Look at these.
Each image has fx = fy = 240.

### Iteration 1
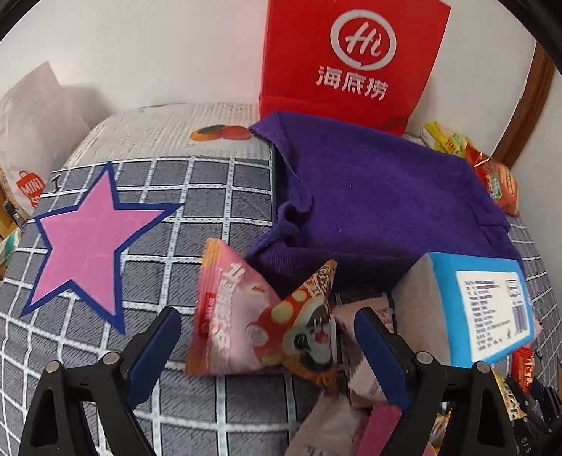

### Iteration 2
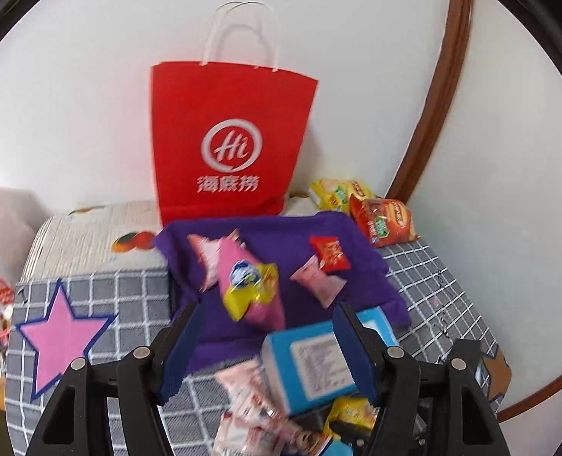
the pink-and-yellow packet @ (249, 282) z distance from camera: 26 cm
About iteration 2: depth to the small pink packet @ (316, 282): 34 cm
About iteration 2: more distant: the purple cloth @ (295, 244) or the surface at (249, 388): the purple cloth @ (295, 244)
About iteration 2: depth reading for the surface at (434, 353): 29 cm
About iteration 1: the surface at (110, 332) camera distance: 12 cm
